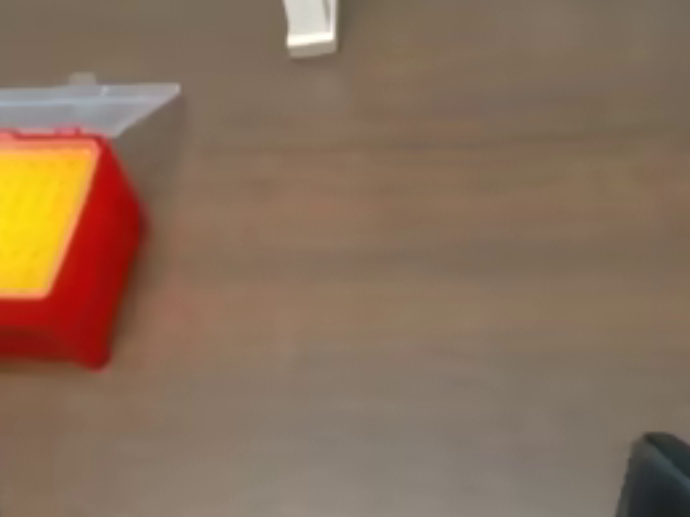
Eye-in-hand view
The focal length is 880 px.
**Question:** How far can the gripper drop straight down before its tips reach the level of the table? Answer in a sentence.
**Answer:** I'd estimate 0.228 meters.

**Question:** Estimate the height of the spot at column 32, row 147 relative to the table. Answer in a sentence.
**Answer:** It's 0.057 meters up.

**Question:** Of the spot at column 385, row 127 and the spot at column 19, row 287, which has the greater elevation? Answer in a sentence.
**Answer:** It's the spot at column 19, row 287.

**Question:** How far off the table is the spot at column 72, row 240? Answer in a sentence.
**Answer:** Its height is 0.057 meters.

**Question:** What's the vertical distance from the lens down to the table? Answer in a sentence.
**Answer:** The camera is at 0.324 meters.

